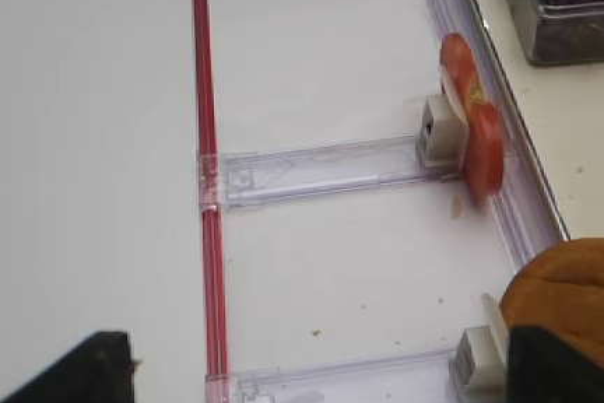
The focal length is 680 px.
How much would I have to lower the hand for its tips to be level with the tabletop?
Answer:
0.210 m
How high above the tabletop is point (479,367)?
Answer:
0.039 m
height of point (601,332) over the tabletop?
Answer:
0.050 m
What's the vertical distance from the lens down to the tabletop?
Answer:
0.326 m
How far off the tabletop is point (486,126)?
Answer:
0.058 m
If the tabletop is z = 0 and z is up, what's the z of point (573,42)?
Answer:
0.022 m
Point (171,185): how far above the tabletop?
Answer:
0.000 m
